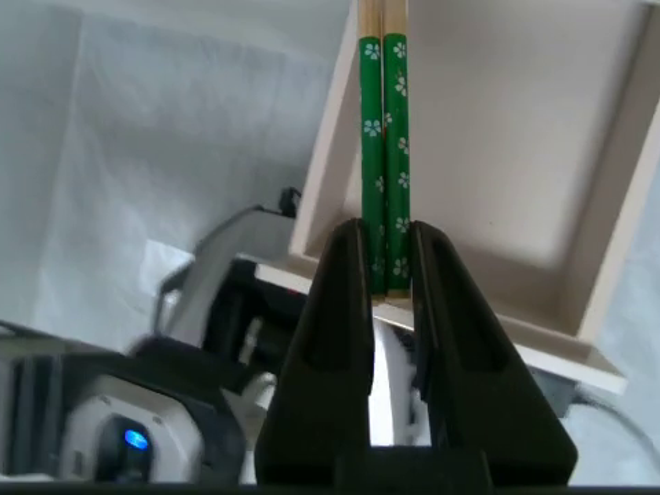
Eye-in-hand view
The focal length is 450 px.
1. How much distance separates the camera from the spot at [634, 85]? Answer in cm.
51.0 centimeters.
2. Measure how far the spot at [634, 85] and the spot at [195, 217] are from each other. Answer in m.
Around 0.943 meters, point to point.
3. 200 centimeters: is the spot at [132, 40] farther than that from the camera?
no
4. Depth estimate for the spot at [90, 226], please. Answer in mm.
1230 millimeters from the camera.
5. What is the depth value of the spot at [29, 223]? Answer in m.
The spot at [29, 223] sits about 1.203 meters away.
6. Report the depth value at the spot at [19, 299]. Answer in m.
About 1.256 meters.
